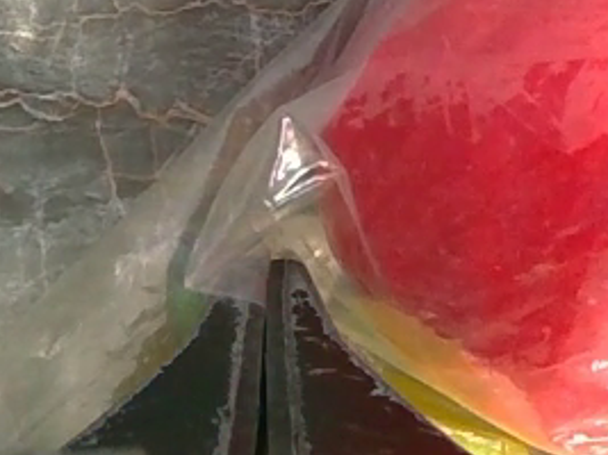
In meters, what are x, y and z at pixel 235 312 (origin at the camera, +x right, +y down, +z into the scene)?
(-0.009, 0.010, 0.123)

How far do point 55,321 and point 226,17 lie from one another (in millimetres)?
57

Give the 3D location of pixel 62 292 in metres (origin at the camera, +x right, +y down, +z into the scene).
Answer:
(-0.039, 0.010, 0.160)

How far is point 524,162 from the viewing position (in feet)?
0.39

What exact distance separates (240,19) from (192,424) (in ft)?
0.28

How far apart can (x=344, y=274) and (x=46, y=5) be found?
0.06 metres

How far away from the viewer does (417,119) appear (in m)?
0.12

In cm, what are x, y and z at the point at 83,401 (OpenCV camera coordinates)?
(-3.7, 2.9, 16.4)

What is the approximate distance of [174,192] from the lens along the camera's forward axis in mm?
163

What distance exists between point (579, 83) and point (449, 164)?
0.02 m

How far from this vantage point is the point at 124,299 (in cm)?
16.3

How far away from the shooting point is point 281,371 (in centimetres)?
10.3

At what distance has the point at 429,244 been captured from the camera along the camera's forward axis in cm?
12.7

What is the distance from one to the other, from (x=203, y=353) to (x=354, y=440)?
2.7cm

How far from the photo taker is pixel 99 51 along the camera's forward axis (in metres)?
0.15

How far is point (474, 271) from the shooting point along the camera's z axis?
4.96 inches

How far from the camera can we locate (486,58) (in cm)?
12.2
